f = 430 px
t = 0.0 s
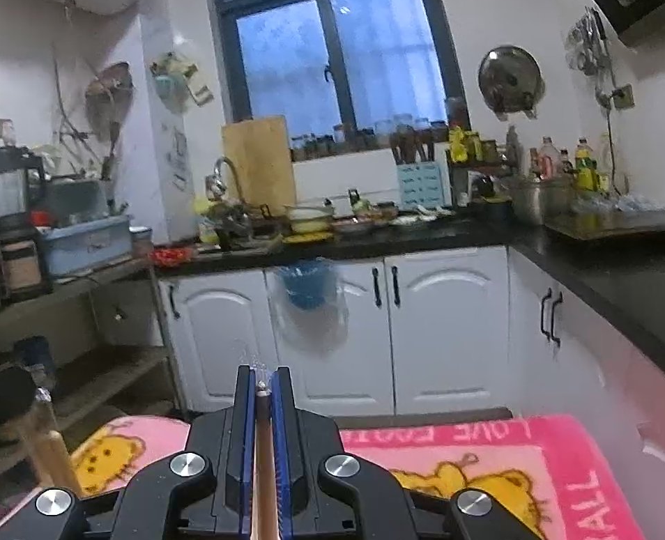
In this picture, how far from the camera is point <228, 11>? About 1.91 metres
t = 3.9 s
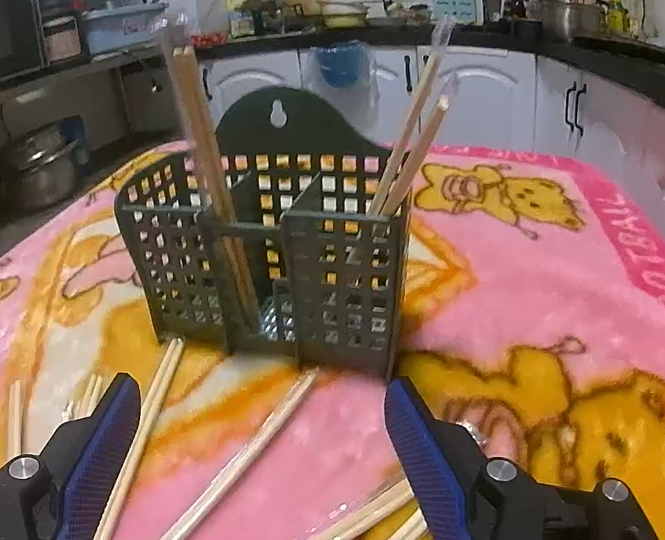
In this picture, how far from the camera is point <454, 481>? About 0.08 metres
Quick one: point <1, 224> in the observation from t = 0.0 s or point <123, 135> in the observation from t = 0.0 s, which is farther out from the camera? Point <123, 135> in the observation from t = 0.0 s
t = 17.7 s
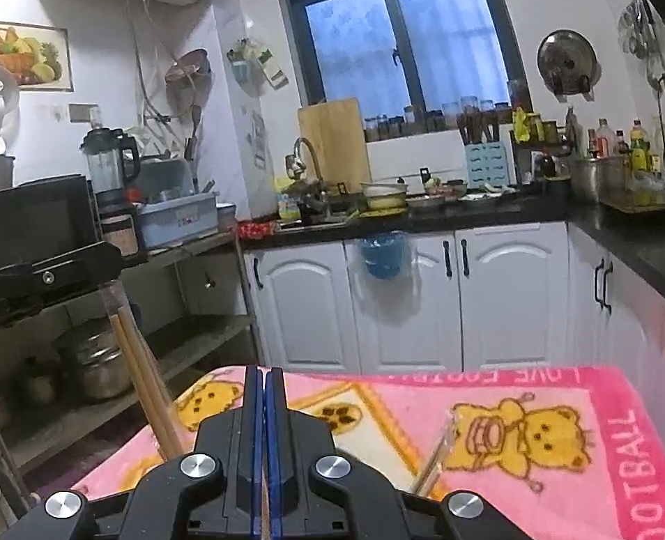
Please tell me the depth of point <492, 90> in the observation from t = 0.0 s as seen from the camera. About 1.66 metres
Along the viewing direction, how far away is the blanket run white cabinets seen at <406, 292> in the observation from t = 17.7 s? About 1.54 metres
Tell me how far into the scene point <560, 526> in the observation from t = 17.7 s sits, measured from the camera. About 0.34 metres
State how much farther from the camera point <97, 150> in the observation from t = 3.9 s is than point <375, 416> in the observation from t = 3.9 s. About 1.20 metres
